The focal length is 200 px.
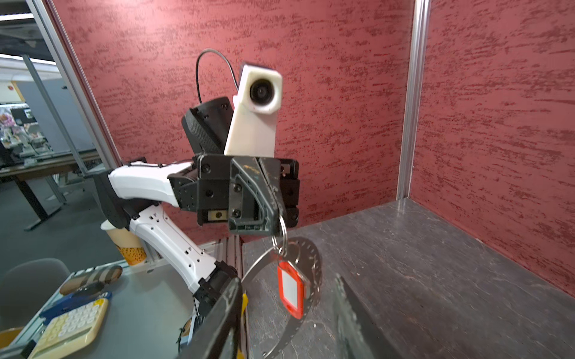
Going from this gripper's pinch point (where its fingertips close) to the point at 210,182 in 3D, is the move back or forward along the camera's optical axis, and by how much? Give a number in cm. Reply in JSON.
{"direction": "forward", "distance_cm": 8.7}

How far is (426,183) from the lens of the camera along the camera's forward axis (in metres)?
0.789

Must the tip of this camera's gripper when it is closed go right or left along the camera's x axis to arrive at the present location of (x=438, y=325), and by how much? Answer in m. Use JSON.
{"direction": "right", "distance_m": 0.331}

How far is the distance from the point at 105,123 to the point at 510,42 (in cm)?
105.1

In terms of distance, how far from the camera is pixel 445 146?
2.239 ft

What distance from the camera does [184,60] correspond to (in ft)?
1.845

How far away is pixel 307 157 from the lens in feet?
2.449

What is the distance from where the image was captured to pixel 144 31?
52.2 centimetres

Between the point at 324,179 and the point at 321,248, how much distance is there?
248 millimetres

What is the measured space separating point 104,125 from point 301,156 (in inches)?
23.41

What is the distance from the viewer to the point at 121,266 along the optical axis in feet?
2.186

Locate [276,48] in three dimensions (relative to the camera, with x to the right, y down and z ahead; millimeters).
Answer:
(-21, -353, 604)

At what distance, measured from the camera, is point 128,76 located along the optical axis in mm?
544

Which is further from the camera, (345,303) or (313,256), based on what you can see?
(313,256)

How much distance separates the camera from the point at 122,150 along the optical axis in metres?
0.598

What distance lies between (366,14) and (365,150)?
42.2 cm

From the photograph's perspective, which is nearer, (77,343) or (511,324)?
(511,324)

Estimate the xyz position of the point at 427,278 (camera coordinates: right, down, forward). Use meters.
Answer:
(0.375, 0.255, 0.527)

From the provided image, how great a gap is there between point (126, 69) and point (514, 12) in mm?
953

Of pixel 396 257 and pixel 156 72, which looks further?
pixel 396 257

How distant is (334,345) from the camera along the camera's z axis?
42.1 centimetres

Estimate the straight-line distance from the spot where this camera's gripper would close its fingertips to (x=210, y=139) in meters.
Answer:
0.202

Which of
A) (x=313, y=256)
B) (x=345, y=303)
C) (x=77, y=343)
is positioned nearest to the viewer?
(x=345, y=303)

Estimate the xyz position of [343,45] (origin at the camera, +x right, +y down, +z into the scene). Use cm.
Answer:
(19.0, -38.5, 64.7)

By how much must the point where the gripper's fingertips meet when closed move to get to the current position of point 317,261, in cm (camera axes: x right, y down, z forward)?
(2.1, -0.2, 2.6)

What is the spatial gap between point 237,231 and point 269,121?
0.328 feet

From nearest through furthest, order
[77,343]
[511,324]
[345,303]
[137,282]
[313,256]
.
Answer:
[345,303], [313,256], [511,324], [77,343], [137,282]
